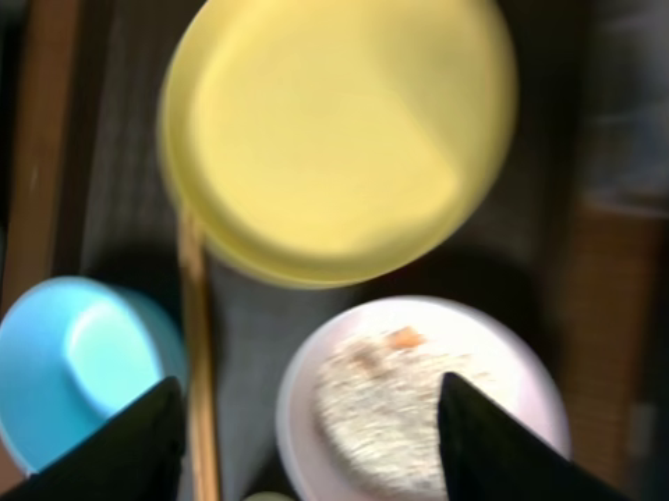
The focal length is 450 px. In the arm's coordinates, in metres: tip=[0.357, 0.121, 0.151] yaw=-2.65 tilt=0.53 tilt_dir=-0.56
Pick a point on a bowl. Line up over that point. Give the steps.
Bowl: at (435, 315)
Spot straight below the gripper: (381, 323)
Offset right in the image ≈ 0.027 m
Offset up in the image ≈ 0.005 m
Image right, in the arm's axes = (cos(yaw), sin(yaw)) = (cos(-2.65), sin(-2.65)) = (-0.882, -0.472)
Image up, in the arm's axes = (-sin(yaw), cos(yaw)) = (0.472, -0.882)
Move = offset right × image right + offset up × image up = 0.027 × (-0.882, -0.472) + 0.005 × (0.472, -0.882) = (-0.021, -0.017) m
Target = tip + move = (0.357, 0.121) + (-0.021, -0.017) = (0.336, 0.104) m
Length of the move = √((-0.021)² + (-0.017)²) = 0.027 m
Lined up to begin with (within 0.02 m)? 0.027 ≥ 0.02, so no
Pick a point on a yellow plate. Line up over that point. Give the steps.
Yellow plate: at (339, 99)
Spot straight below the gripper: (381, 323)
Offset right in the image ≈ -0.025 m
Offset up in the image ≈ 0.122 m
Image right, in the arm's axes = (cos(yaw), sin(yaw)) = (cos(-2.65), sin(-2.65)) = (-0.882, -0.472)
Image up, in the arm's axes = (-sin(yaw), cos(yaw)) = (0.472, -0.882)
Move = offset right × image right + offset up × image up = -0.025 × (-0.882, -0.472) + 0.122 × (0.472, -0.882) = (0.080, -0.096) m
Target = tip + move = (0.357, 0.121) + (0.080, -0.096) = (0.437, 0.025) m
Length of the move = √(0.080² + (-0.096)²) = 0.125 m
Lined up to begin with (within 0.02 m)? 0.125 ≥ 0.02, so no
